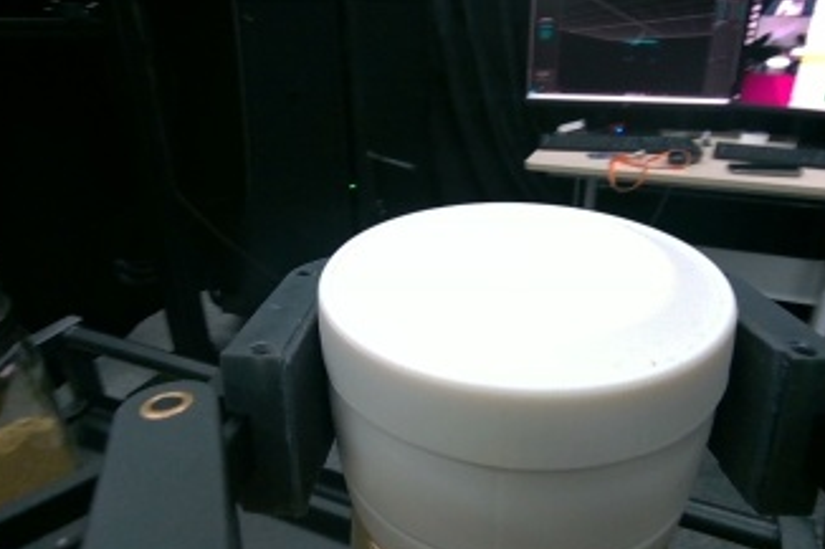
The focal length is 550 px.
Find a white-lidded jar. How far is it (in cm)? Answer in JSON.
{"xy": [527, 373], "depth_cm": 6.2}
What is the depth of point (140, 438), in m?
0.060
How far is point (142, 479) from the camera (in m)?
0.055
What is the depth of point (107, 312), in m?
1.586
